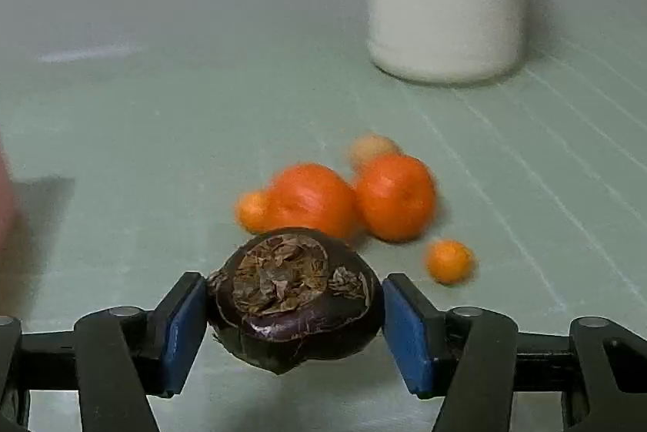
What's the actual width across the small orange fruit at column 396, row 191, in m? 0.04 metres
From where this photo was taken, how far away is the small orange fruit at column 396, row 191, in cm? 26 centimetres
